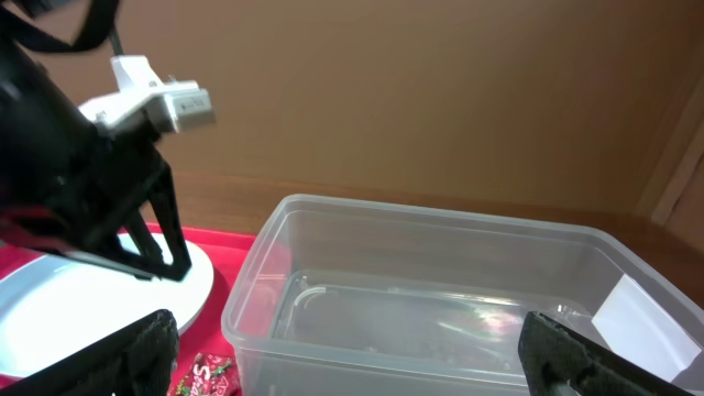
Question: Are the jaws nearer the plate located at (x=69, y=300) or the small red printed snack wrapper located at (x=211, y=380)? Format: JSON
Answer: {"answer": "small red printed snack wrapper"}

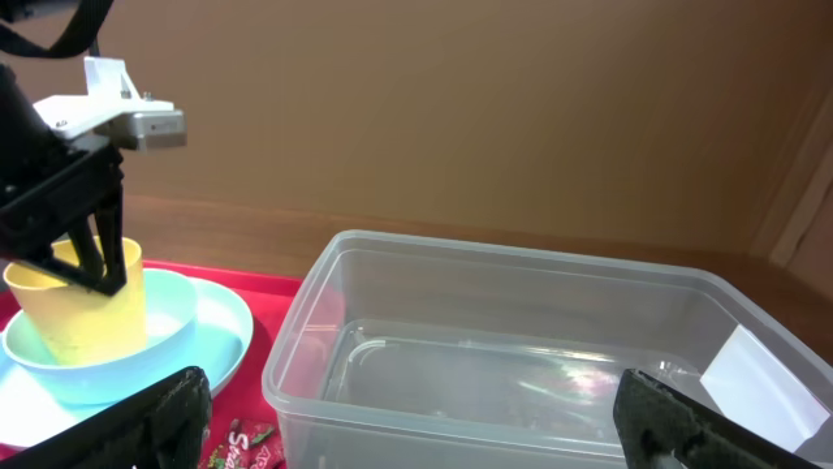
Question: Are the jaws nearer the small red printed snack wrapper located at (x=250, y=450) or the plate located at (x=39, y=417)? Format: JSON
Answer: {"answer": "small red printed snack wrapper"}

